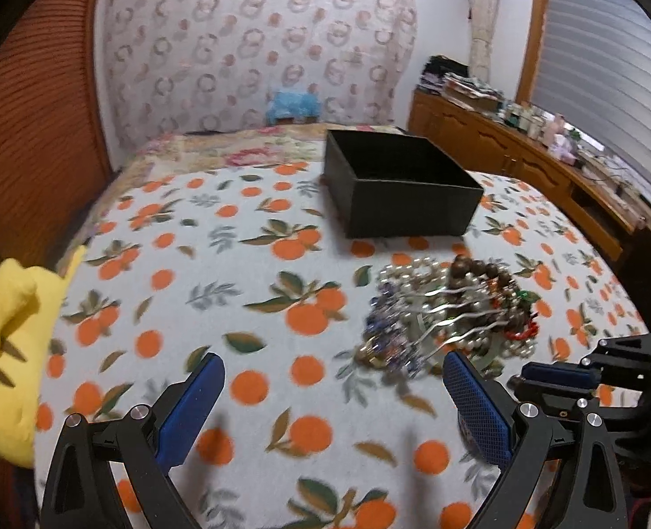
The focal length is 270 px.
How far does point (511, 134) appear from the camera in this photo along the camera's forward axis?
3.704ft

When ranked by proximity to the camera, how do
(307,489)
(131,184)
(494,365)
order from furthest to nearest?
(131,184)
(494,365)
(307,489)

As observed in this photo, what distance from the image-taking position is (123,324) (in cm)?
15.3

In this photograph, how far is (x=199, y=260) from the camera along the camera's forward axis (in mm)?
203

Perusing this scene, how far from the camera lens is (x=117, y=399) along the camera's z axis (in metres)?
0.115

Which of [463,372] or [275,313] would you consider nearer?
[463,372]

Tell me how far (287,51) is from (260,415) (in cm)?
212.7

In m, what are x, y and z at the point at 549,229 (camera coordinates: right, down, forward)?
(0.326, -0.056, 0.296)

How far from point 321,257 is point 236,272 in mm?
67

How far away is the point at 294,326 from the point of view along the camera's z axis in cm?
16.8

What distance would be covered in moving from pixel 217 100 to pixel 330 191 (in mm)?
1908

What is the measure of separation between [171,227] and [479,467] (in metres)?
0.306

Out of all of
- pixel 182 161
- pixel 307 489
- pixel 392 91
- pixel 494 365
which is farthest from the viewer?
pixel 392 91

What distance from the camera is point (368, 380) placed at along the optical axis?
145mm

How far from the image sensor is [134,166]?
889 mm

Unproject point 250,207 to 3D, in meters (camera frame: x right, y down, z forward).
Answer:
(-0.073, -0.056, 0.257)

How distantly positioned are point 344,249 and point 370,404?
126mm

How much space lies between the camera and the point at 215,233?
227mm

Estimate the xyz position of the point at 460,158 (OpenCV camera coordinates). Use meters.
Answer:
(0.901, -0.728, 1.578)

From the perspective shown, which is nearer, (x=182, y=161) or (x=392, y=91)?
(x=182, y=161)

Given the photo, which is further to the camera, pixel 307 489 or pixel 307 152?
pixel 307 152

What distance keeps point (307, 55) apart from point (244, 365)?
2.119m

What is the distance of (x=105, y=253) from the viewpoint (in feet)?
0.658
